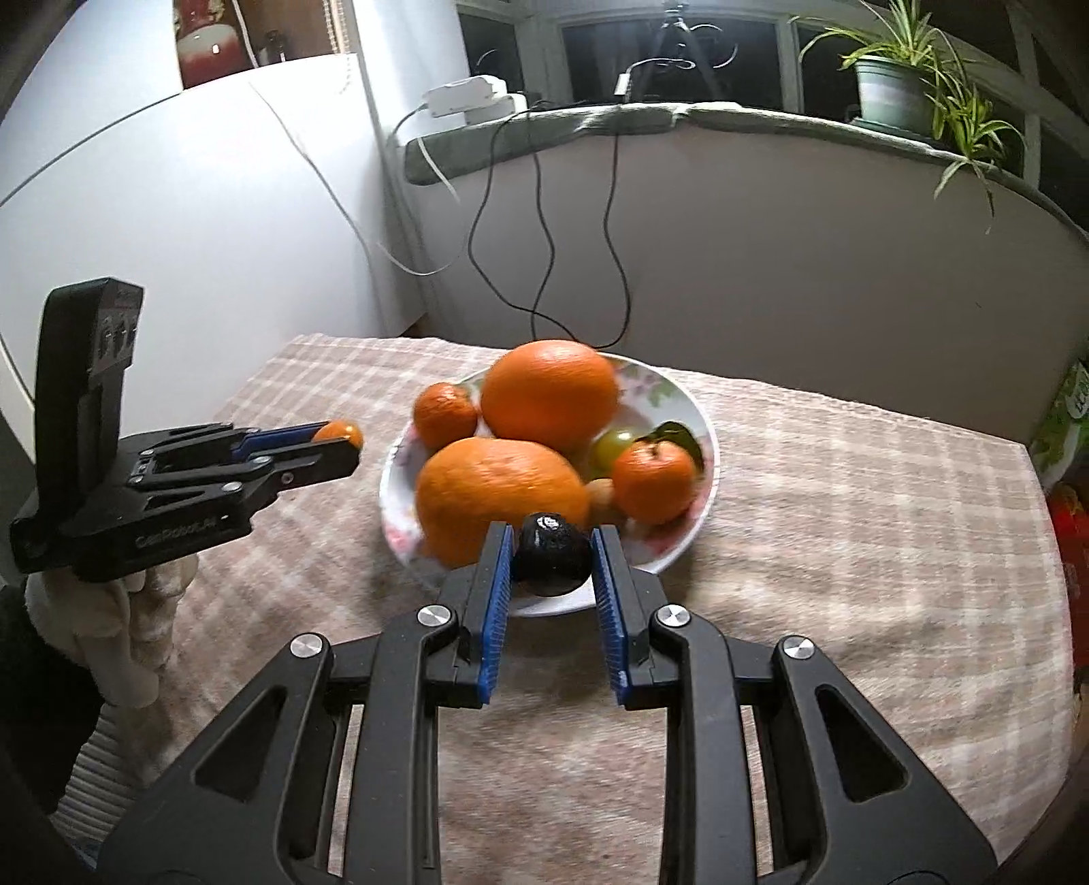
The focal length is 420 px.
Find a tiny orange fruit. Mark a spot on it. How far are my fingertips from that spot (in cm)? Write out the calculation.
Where the fingertips would meet: pixel (550, 545), depth ≈ 12.9 cm
Tiny orange fruit: pixel (444, 413), depth ≈ 21.8 cm
Forward = object depth − fingertip depth = 21.8 − 12.9 = 8.9 cm
Right of the fingertips ≈ -5.6 cm
Down from the fingertips ≈ -4.5 cm
Distance = √(forward² + right² + down²) = √(8.9² + (-5.6)² + (-4.5)²) = 11.4 cm
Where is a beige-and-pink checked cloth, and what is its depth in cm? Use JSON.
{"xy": [894, 539], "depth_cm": 16.7}
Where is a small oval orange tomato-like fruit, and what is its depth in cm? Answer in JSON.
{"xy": [338, 428], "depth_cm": 18.8}
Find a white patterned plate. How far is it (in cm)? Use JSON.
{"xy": [652, 397], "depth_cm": 24.2}
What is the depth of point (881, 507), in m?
0.184
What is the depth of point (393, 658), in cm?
6.4
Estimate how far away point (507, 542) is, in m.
0.110
